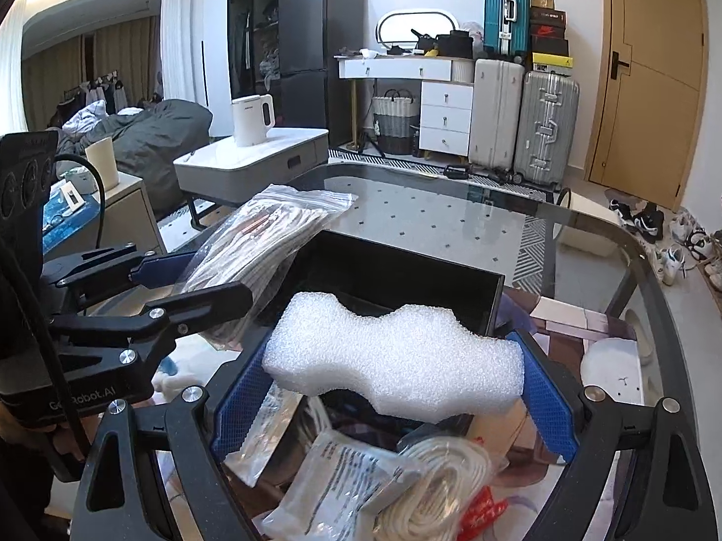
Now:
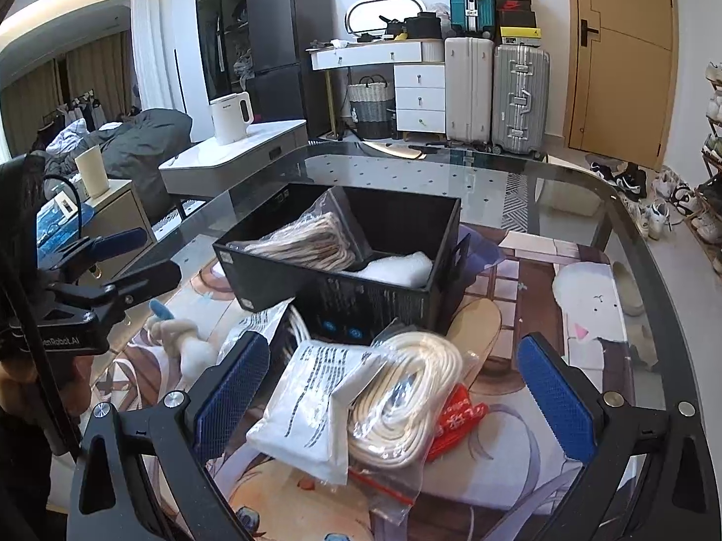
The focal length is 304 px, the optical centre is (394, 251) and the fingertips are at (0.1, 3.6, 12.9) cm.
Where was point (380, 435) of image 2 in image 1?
[404, 540]
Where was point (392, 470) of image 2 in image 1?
out of view
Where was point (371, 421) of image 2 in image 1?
[396, 527]
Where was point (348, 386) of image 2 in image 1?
[377, 500]
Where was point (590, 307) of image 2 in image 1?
[614, 390]
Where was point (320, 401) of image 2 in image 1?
[343, 505]
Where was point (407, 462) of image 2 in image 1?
out of view
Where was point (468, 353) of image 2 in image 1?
[497, 456]
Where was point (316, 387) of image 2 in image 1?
[339, 490]
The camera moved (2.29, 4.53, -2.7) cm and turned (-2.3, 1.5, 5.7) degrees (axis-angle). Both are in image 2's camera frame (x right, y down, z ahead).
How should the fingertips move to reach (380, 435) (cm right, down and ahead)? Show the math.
In image 1: (404, 540)
Lens distortion: too large to triangulate
Depth by eye: about 12.7 cm
Right of the camera: about -0.7 cm
Down from the camera: about 8.8 cm
From the fingertips = (right, down, depth) - fingertips = (-0.7, 8.8, 12.7) - (0.1, 3.6, 12.9) = (-0.8, 5.2, -0.2) cm
Would closing now pinch that exact spot? no
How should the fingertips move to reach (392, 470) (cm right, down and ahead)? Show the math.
In image 1: out of view, so can't triangulate
Depth by eye: about 11.6 cm
Right of the camera: about -0.1 cm
Down from the camera: about 10.3 cm
From the fingertips = (right, down, depth) - fingertips = (-0.1, 10.3, 11.6) - (0.1, 3.6, 12.9) = (-0.2, 6.7, -1.3) cm
Would closing now pinch that exact spot? no
